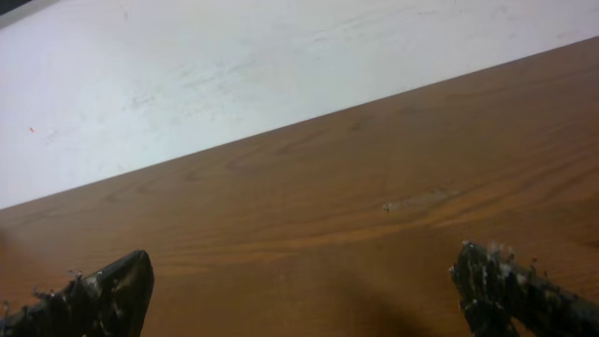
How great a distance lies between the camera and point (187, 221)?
446 mm

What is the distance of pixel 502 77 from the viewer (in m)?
0.49

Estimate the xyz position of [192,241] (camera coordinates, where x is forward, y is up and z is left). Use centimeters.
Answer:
(40.2, -9.9, 13.9)

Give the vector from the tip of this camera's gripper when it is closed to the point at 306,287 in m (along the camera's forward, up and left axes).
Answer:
(0.192, -0.079, -0.009)

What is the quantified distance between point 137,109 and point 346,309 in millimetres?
586

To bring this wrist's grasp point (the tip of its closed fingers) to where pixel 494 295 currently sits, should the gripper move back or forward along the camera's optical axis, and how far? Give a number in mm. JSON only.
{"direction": "back", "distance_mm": 18}

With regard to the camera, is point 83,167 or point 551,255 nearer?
point 551,255

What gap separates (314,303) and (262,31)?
0.45 m

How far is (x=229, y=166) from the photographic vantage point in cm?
54.5

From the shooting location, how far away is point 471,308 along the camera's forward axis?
0.284 ft

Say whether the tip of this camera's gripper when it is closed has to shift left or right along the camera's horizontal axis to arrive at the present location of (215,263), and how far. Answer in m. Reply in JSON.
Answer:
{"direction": "left", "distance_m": 0.095}

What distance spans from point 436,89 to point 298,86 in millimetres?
248

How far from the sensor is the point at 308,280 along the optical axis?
0.29m

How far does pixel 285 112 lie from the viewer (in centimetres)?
61.4

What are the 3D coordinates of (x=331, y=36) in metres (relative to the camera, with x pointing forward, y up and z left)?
(0.528, 0.227, -0.061)

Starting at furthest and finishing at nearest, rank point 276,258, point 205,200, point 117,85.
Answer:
point 117,85
point 205,200
point 276,258

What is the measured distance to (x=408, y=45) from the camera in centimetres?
52.7

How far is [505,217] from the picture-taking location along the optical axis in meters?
0.28

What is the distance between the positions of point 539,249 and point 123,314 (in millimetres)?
294

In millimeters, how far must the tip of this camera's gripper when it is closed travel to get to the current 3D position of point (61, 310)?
59

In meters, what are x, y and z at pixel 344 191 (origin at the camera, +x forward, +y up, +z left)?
(0.383, -0.030, -0.061)

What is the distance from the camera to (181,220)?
45.2 cm

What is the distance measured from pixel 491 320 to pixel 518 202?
25.9 centimetres

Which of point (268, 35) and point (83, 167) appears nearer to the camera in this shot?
point (268, 35)

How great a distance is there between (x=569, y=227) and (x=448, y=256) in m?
0.10

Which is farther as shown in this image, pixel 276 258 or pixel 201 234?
pixel 201 234

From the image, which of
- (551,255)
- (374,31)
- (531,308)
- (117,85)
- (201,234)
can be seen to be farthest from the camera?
(117,85)
